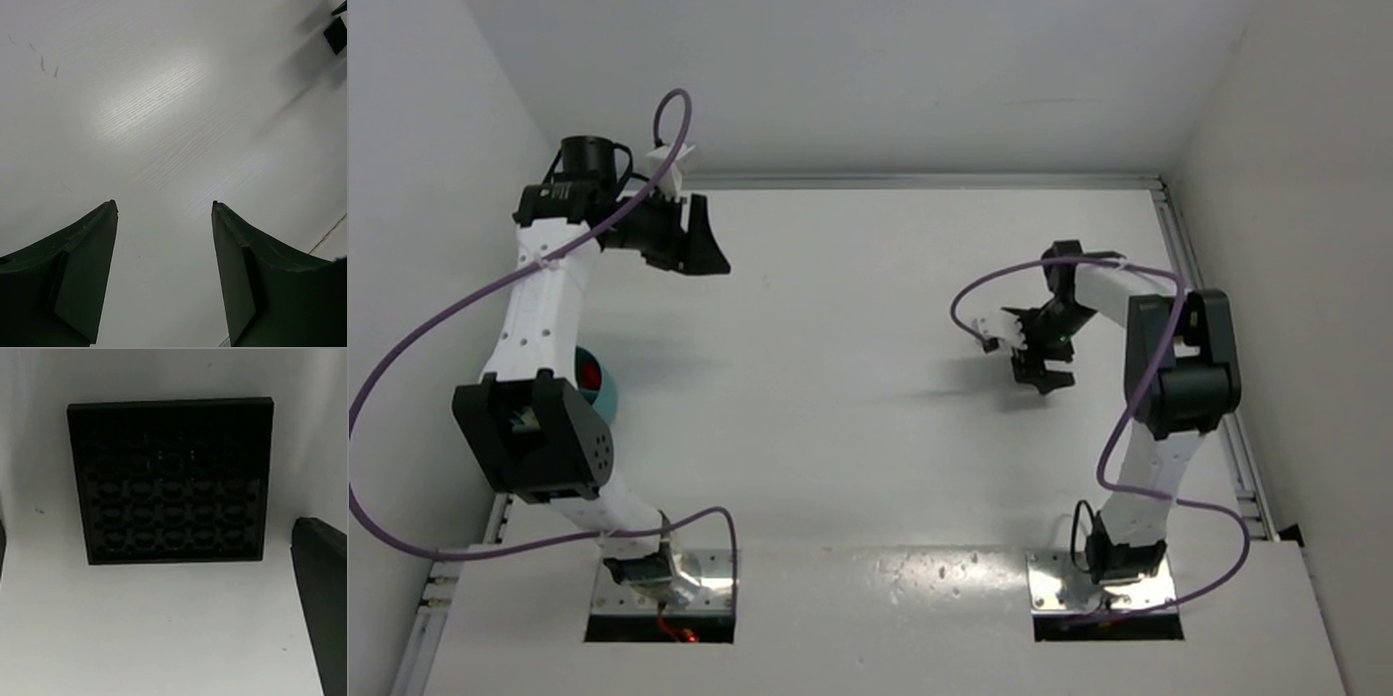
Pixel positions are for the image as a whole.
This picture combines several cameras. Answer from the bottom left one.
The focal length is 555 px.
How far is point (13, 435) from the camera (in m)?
0.134
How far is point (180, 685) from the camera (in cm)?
18.2
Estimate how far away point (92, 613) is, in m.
0.165
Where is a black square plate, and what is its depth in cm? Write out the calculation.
Location: (170, 481)
Edges: (77, 485), (268, 479)
Size in pixels = √((268 − 77)² + (485 − 479)²) = 191 px
Actual size ≈ 4.8 cm
Depth = focal length × actual size / size in pixels = 555 × 4.8 / 191 = 13.9 cm
